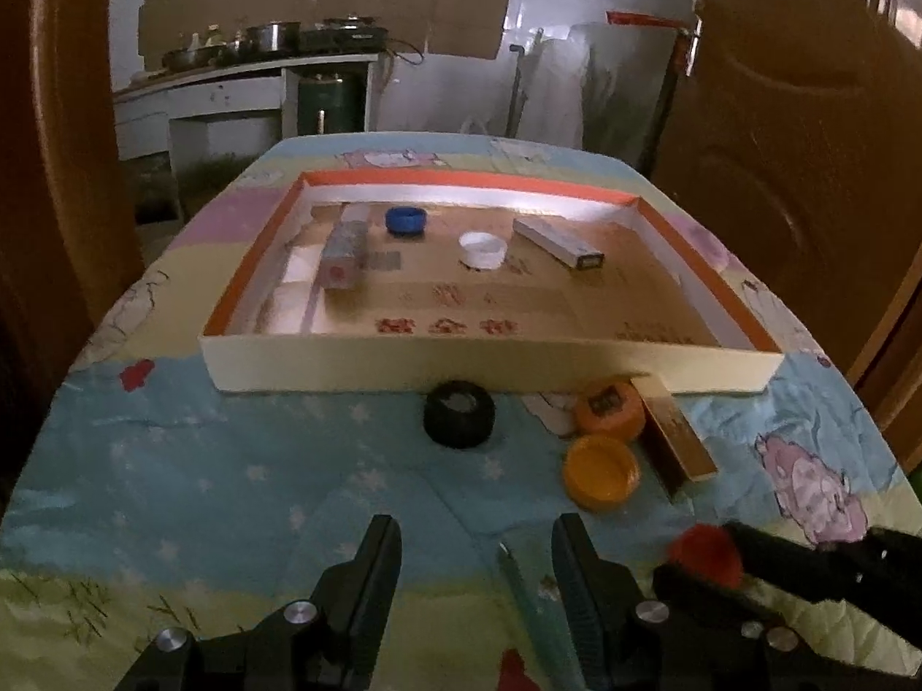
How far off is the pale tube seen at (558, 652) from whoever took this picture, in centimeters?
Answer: 12.0 centimeters
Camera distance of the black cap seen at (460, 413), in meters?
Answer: 0.180 meters
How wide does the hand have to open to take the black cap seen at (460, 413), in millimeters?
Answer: 30 millimeters
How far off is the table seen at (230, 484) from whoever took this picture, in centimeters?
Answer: 15.2 centimeters
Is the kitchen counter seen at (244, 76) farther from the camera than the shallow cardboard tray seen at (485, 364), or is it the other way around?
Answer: The kitchen counter
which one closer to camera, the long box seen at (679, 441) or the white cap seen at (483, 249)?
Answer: The long box
